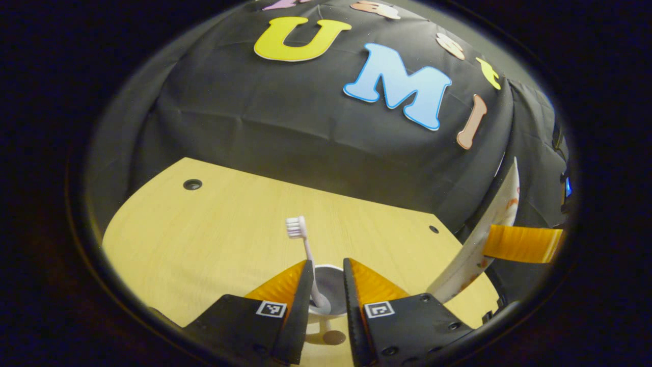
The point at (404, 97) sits 19 in from the camera.
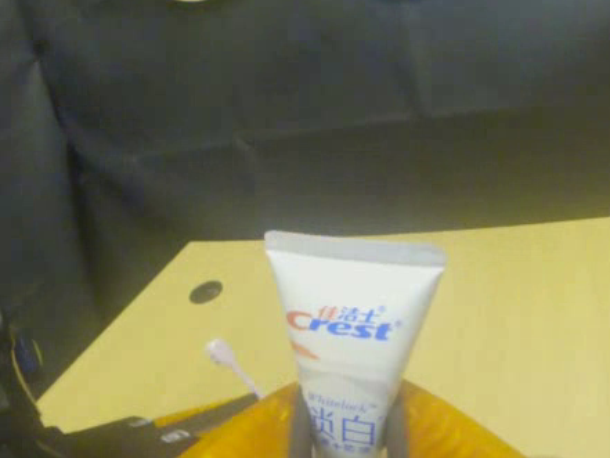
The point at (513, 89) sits 18 in from the camera.
